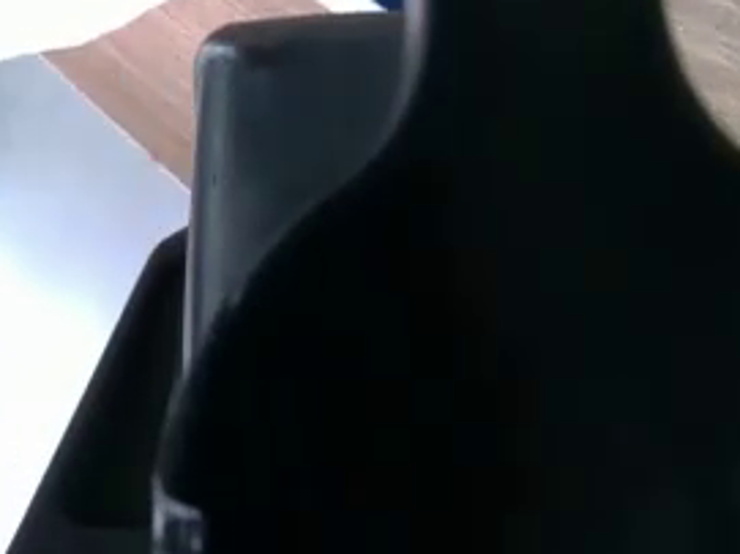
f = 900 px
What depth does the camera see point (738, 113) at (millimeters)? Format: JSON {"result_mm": 266}
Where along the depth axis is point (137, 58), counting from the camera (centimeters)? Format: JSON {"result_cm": 42.9}
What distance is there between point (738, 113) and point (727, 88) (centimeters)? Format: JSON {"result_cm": 0.8}
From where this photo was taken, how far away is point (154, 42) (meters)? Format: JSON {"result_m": 0.423}
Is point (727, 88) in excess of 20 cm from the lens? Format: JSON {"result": true}
